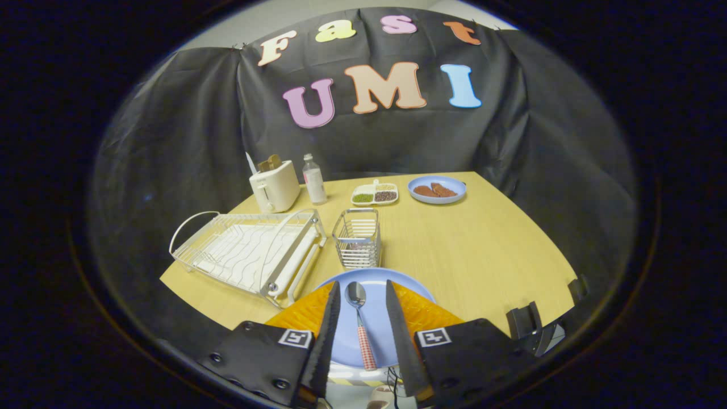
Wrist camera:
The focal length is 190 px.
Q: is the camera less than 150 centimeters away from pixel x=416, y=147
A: Yes
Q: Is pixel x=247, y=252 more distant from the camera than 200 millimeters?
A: Yes
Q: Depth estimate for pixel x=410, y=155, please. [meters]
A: About 0.812 meters from the camera.
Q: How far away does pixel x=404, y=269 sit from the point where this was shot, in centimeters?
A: It's 34.2 centimeters away.
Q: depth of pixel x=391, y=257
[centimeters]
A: That's 37.7 centimeters.
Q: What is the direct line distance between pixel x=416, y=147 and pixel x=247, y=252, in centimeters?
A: The distance is about 80.8 centimeters.
